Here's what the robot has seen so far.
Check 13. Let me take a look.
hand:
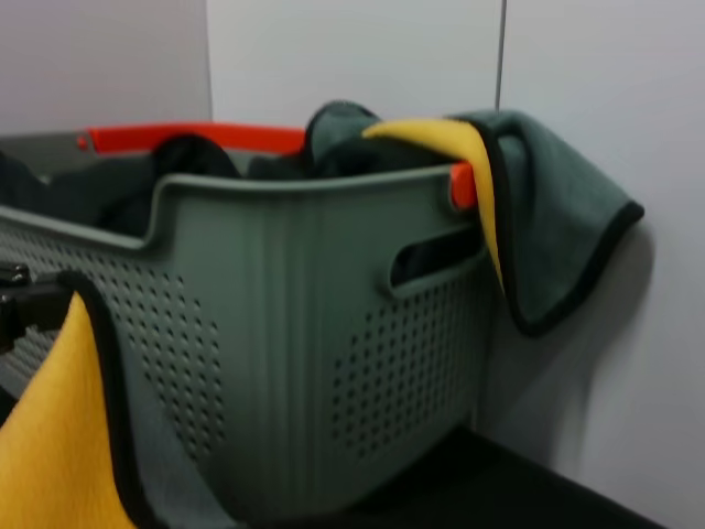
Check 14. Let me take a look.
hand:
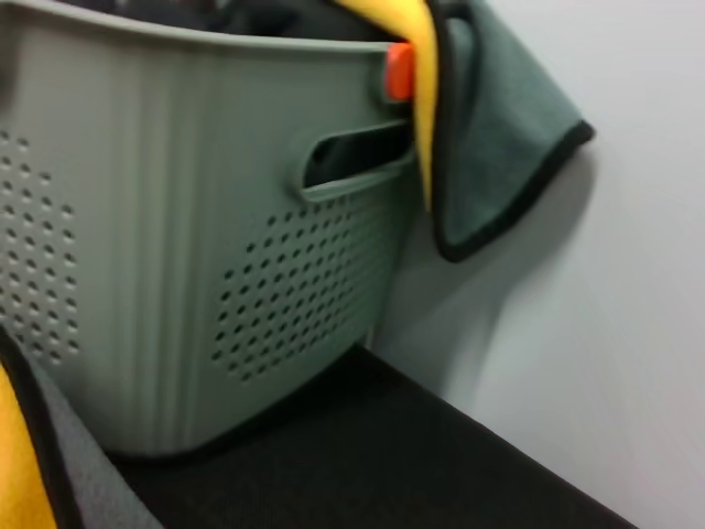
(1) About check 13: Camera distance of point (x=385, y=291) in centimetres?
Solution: 33.9 cm.
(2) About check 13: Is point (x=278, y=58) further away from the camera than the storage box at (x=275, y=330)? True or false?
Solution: True.
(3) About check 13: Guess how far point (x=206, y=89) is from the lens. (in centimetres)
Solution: It's roughly 76.7 cm from the lens.
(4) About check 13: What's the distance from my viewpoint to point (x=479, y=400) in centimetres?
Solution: 53.8 cm or so.
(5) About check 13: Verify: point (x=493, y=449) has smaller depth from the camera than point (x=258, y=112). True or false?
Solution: True.
